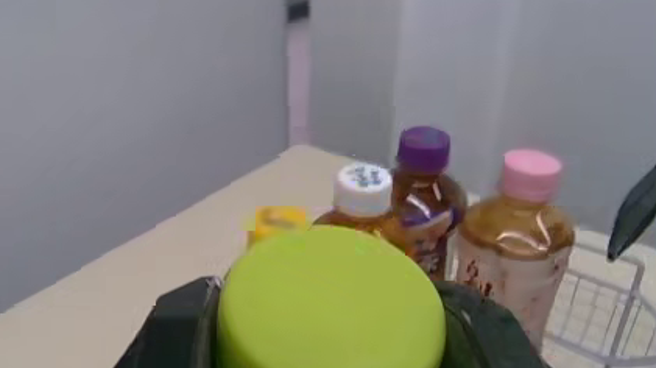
Quick one: depth of the white cap at (365,184) in millimetres?
Answer:
328 mm
What gripper opening do I need for the white cap at (365,184) in millimetres?
Answer:
30 mm
